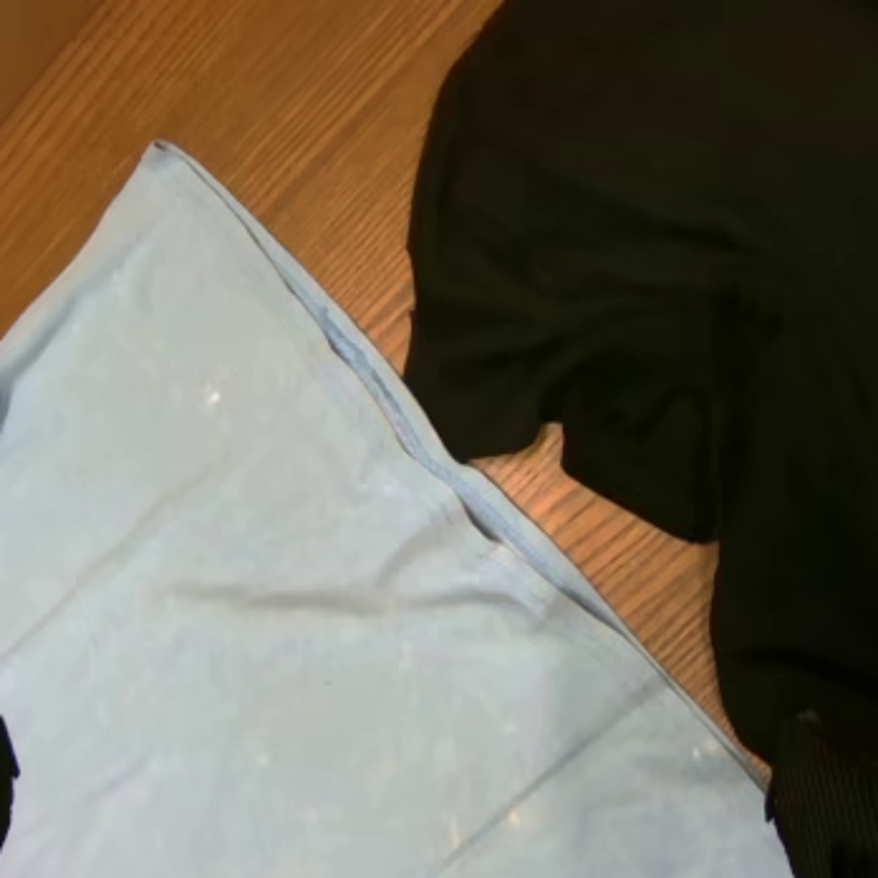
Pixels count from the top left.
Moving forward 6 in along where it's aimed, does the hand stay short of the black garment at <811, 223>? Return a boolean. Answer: True
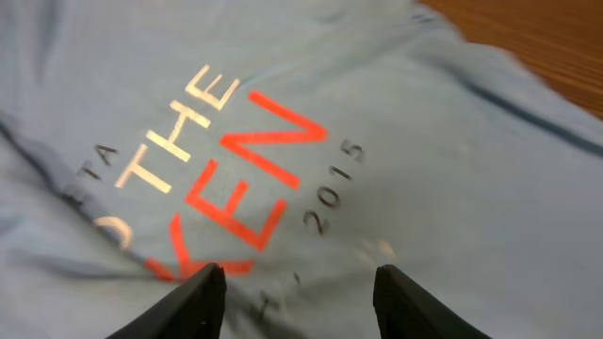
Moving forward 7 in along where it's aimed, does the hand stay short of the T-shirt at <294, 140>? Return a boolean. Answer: False
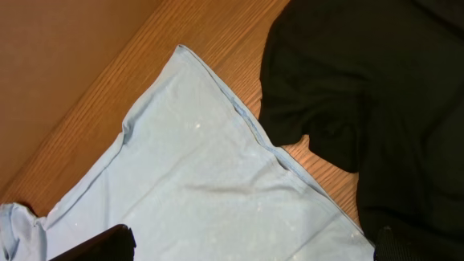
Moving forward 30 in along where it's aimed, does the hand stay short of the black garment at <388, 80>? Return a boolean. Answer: False
